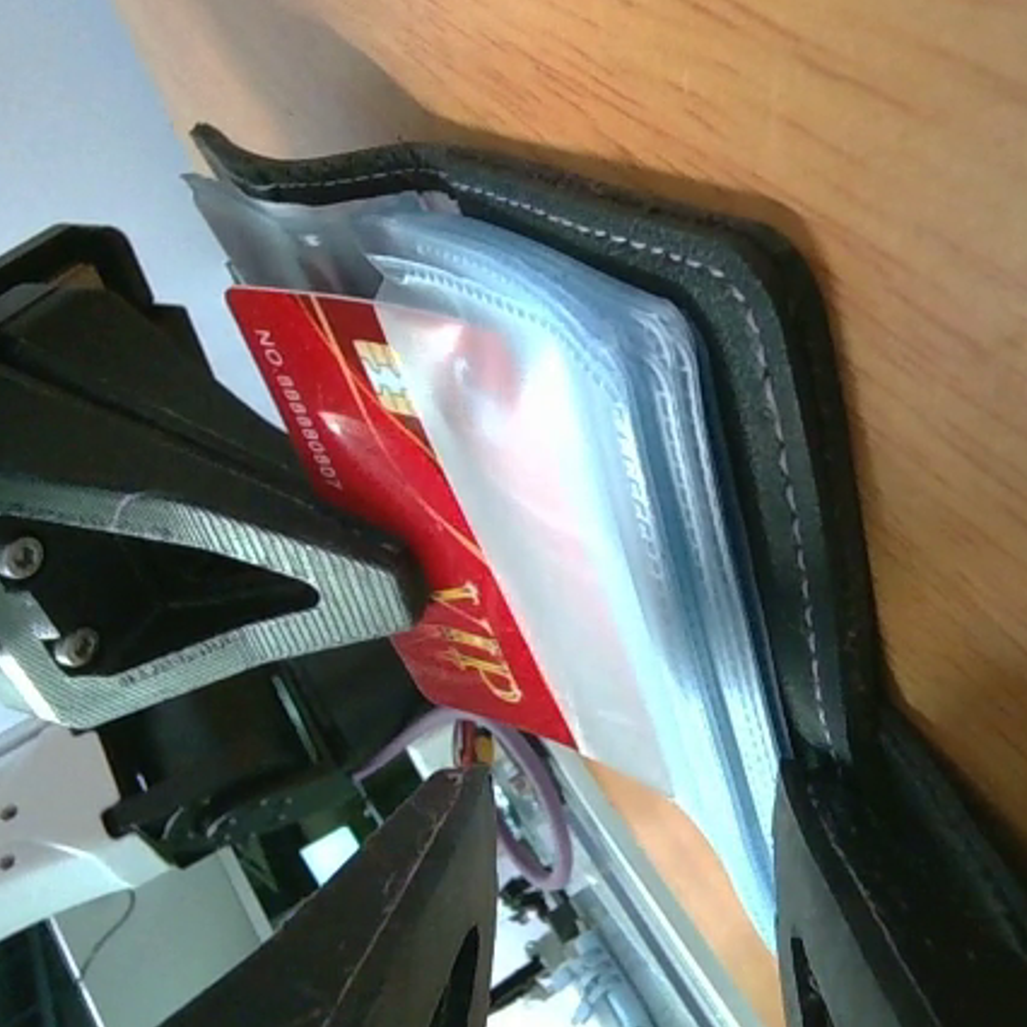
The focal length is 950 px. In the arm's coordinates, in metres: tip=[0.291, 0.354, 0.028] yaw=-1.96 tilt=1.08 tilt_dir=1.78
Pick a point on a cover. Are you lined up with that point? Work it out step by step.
Cover: at (794, 514)
Going straight down, the gripper lands at: (719, 761)
Gap right in the picture ≈ -0.004 m
Gap up in the picture ≈ 0.037 m
Picture right, in the arm's axes = (cos(yaw), sin(yaw)) = (cos(-1.96), sin(-1.96)) = (-0.379, -0.925)
Picture up, in the arm's axes = (-sin(yaw), cos(yaw)) = (0.925, -0.379)
Move = gap right · picture right + gap up · picture up = -0.004 · (-0.379, -0.925) + 0.037 · (0.925, -0.379) = (0.036, -0.010) m
New position = tip + move = (0.291, 0.354) + (0.036, -0.010) = (0.327, 0.344) m
Length of the move = √(0.036² + (-0.010)²) = 0.037 m
Lined up (within 0.02 m)? 0.037 ≥ 0.02, so no
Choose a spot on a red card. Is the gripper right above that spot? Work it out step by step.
Red card: at (427, 488)
Going straight down, the gripper lands at: (719, 761)
Gap right in the picture ≈ -0.056 m
Gap up in the picture ≈ -0.011 m (measured in the arm's xy plane; from this camera angle, the point appears above the landing spot)
Picture right, in the arm's axes = (cos(yaw), sin(yaw)) = (cos(-1.96), sin(-1.96)) = (-0.379, -0.925)
Picture up, in the arm's axes = (-sin(yaw), cos(yaw)) = (0.925, -0.379)
Move = gap right · picture right + gap up · picture up = -0.056 · (-0.379, -0.925) + (-0.011) · (0.925, -0.379) = (0.011, 0.056) m
New position = tip + move = (0.291, 0.354) + (0.011, 0.056) = (0.302, 0.410) m
Length of the move = √(0.011² + 0.056²) = 0.057 m
Lined up (within 0.02 m)? 0.057 ≥ 0.02, so no
